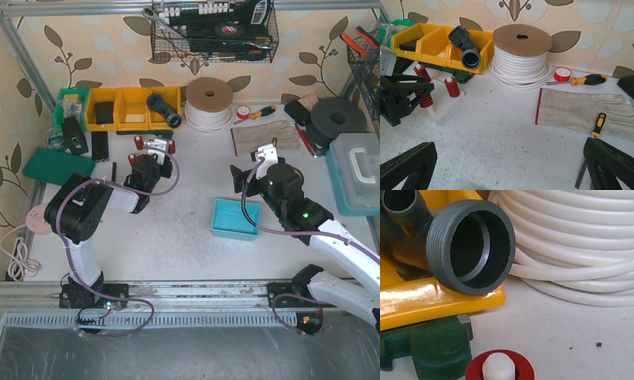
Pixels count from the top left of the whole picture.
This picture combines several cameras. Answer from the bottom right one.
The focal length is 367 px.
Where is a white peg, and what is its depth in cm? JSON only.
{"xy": [498, 368], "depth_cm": 14.9}
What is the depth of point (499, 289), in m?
0.25
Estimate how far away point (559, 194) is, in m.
0.25
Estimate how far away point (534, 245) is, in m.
0.28
